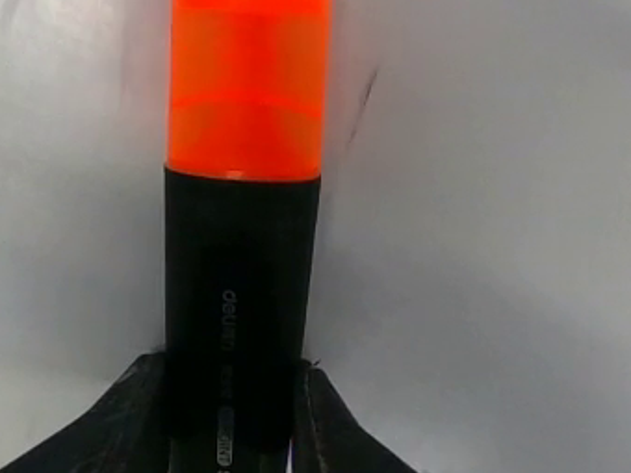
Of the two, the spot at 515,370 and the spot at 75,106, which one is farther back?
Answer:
The spot at 515,370
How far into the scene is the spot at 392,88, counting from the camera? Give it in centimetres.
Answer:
Around 14.0 centimeters
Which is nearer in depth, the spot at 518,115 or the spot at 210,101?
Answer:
The spot at 210,101
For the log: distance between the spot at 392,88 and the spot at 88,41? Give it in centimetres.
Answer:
Around 5.6 centimeters
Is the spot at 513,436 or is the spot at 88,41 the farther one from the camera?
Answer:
The spot at 513,436
